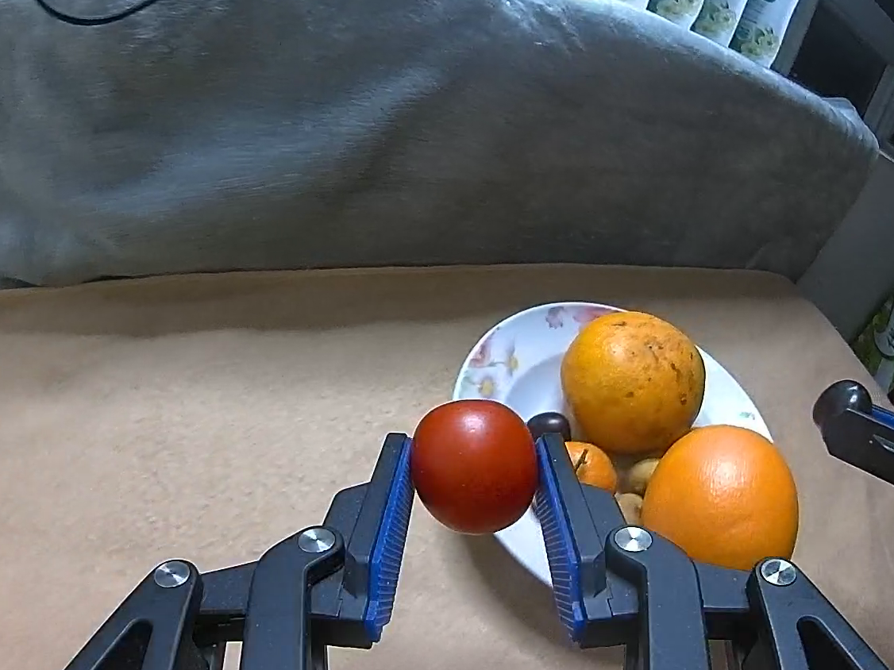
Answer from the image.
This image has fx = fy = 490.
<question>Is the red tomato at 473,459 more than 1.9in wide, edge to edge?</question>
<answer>No</answer>
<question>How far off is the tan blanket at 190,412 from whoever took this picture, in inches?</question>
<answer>Roughly 7.7in</answer>
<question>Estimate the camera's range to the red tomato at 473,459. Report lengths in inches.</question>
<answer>Roughly 4.0in</answer>
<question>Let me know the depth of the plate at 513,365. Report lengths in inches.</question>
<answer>Roughly 9.5in</answer>
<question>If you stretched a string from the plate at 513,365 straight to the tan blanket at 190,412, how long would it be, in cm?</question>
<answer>Roughly 15.8cm</answer>
